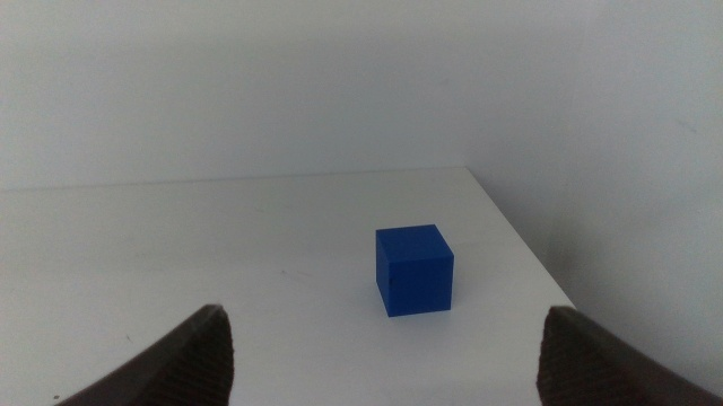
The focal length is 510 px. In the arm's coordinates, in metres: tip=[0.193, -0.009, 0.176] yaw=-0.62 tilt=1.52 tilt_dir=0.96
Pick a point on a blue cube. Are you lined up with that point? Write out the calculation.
Blue cube: at (415, 271)
Spot straight below the gripper: below the image
Gap right in the image: about 0.031 m
Gap up in the image: about 0.234 m
Image right, in the arm's axes = (cos(yaw), sin(yaw)) = (cos(-0.62), sin(-0.62)) = (0.814, -0.581)
Image up, in the arm's axes = (-sin(yaw), cos(yaw)) = (0.581, 0.814)
Move = gap right * image right + gap up * image up = 0.031 * (0.814, -0.581) + 0.234 * (0.581, 0.814) = (0.161, 0.172) m
Target = tip + move = (0.193, -0.009) + (0.161, 0.172) = (0.354, 0.163) m
Distance to move = sqrt(0.161^2 + 0.172^2) = 0.236 m
Lined up (within 0.02 m)? 0.236 >= 0.02, so no
